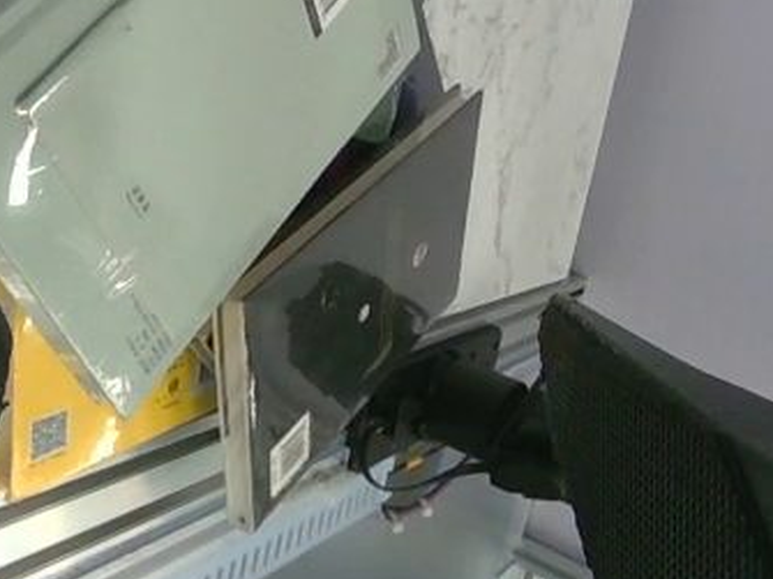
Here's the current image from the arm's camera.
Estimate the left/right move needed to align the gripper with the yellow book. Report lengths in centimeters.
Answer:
left 8.7 cm
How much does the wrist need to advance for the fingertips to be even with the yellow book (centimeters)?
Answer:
8.2 cm
